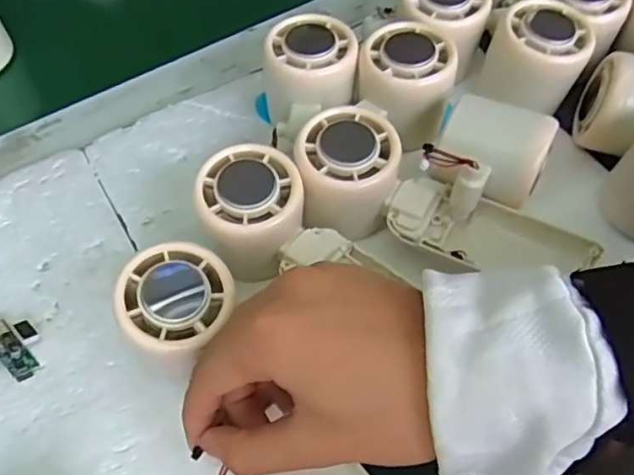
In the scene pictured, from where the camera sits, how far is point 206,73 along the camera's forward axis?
1.464 feet

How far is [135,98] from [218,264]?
0.20m

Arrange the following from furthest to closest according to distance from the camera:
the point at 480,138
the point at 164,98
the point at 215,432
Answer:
the point at 164,98 > the point at 480,138 > the point at 215,432

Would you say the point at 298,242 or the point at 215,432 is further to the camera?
the point at 298,242

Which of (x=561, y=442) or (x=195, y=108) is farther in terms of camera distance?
(x=195, y=108)

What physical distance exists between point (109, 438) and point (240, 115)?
21.6cm

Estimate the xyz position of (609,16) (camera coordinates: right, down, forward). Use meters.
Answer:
(0.180, -0.135, 0.397)

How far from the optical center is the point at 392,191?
33.3 centimetres

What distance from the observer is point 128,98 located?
43.0 centimetres

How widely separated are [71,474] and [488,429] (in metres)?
0.20

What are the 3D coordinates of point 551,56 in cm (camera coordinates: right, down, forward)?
(13.2, -10.1, 36.0)

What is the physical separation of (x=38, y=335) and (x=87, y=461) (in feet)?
0.25

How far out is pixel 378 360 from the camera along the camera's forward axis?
0.21 metres

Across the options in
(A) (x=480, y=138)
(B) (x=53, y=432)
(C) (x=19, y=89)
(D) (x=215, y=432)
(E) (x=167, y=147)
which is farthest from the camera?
(C) (x=19, y=89)

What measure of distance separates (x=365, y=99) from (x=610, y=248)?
0.530 ft

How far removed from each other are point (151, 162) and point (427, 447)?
0.26 meters

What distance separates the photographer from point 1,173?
1.302 ft

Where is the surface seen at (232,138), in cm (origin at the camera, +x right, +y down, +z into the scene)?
(-5.4, -6.3, 39.5)

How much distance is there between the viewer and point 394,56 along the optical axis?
0.36m

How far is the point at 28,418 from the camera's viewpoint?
29.7cm

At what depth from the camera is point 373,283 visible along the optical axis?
0.24 m

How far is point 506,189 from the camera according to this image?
0.33m

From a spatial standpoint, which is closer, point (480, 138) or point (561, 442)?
point (561, 442)
